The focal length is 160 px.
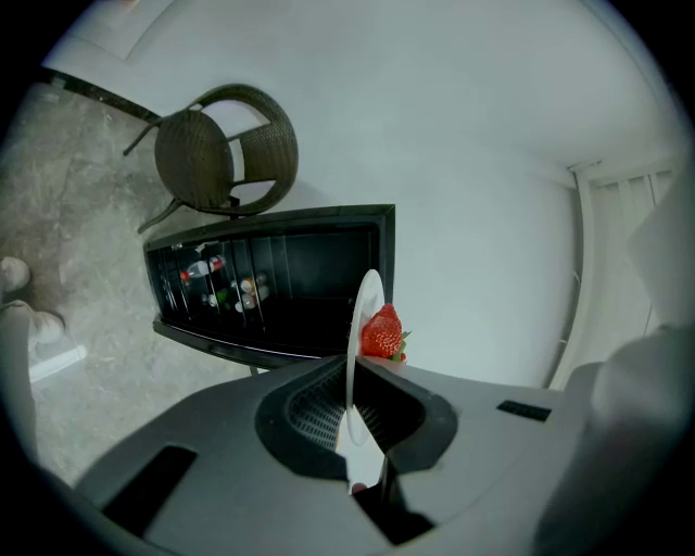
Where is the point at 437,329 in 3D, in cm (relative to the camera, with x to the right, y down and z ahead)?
(55.4, 33.0, 93.0)

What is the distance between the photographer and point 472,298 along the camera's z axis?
2.833 ft

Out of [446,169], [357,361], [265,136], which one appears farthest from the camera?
[446,169]

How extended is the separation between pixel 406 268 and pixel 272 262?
698 millimetres

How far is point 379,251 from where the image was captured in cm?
33.5

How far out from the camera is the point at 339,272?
661 millimetres

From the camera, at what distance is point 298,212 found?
1.078 ft

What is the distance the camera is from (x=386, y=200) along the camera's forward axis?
0.84 metres

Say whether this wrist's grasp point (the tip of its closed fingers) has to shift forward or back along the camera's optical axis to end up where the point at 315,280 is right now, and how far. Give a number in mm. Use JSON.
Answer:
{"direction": "forward", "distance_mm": 569}

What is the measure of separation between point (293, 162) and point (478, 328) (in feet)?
4.70

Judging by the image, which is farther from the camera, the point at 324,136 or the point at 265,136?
the point at 324,136

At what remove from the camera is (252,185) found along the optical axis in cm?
67.0

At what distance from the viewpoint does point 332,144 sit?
0.80 metres

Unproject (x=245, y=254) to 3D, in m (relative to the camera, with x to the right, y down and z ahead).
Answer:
(-0.469, -0.103, 0.673)

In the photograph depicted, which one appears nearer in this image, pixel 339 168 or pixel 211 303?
pixel 211 303

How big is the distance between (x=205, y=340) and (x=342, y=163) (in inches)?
41.41

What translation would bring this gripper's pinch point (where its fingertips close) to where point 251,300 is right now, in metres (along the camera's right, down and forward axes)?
(-0.411, 0.043, 0.507)

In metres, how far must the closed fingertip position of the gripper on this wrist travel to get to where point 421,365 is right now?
1.14

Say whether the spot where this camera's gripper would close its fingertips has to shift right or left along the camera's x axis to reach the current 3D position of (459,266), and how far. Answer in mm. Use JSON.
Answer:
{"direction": "right", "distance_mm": 637}

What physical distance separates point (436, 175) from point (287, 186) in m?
0.79

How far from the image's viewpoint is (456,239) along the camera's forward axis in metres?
0.82

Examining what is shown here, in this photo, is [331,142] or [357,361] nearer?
[357,361]

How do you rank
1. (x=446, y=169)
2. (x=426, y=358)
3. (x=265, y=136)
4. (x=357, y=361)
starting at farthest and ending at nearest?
(x=426, y=358)
(x=446, y=169)
(x=265, y=136)
(x=357, y=361)

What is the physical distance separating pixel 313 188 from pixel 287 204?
0.618 ft

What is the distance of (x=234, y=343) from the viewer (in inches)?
17.29

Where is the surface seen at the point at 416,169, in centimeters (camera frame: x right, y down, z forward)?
(37.5, -59.6, 77.6)

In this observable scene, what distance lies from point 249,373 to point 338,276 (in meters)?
1.21
